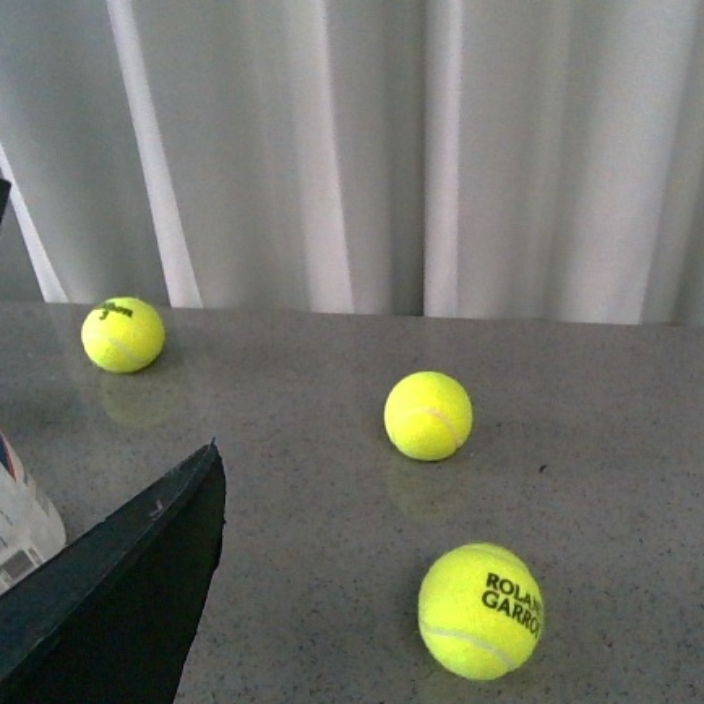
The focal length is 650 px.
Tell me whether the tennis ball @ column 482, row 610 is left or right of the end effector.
right

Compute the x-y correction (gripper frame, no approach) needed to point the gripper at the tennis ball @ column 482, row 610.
right: 1.8 centimetres, down: 22.1 centimetres

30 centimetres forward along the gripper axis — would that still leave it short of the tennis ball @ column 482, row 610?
nope

